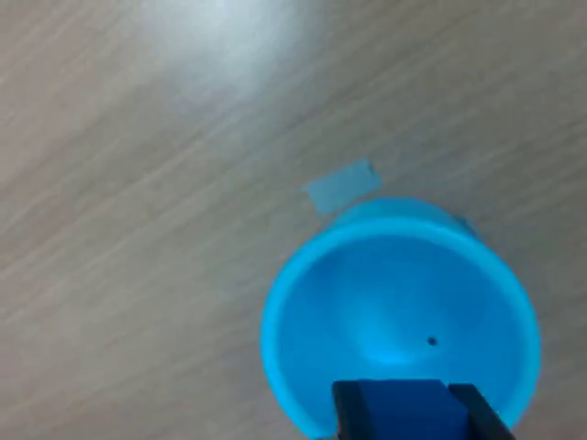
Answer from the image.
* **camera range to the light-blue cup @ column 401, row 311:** 27.1 cm.
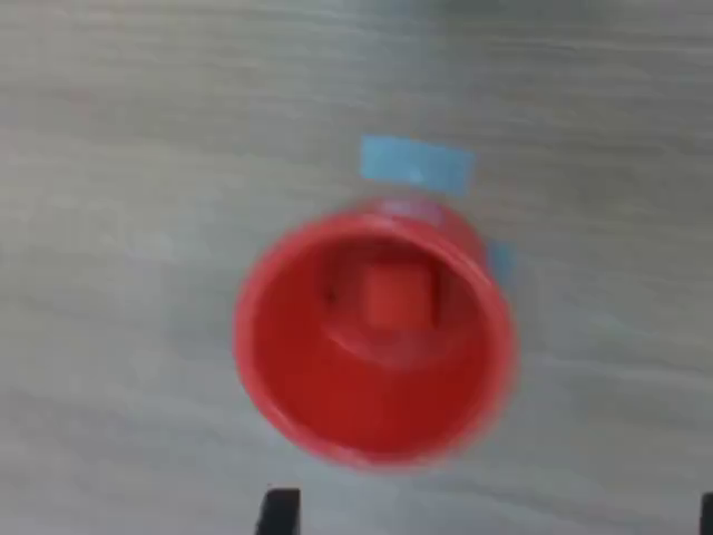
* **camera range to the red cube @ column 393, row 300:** 28.5 cm.
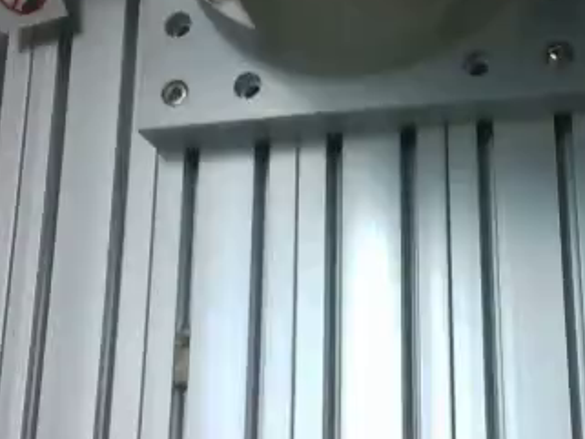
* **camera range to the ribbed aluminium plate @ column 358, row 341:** 41.6 cm.
